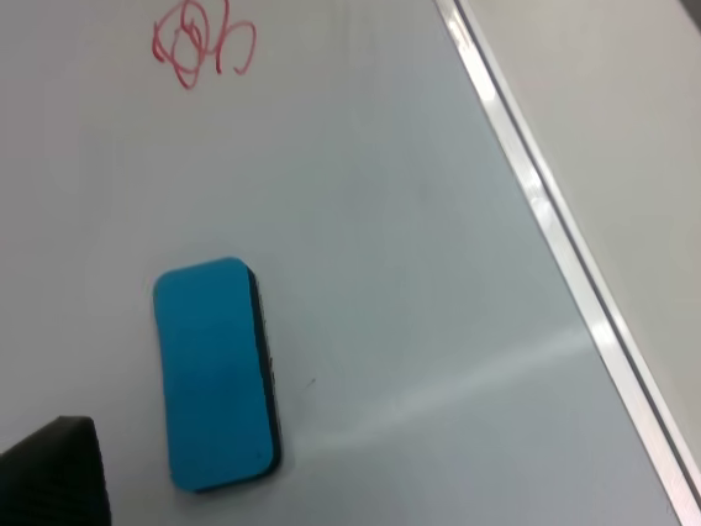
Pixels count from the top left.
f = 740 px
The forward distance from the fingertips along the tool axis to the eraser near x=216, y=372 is 24.8 centimeters.
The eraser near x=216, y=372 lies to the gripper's left.
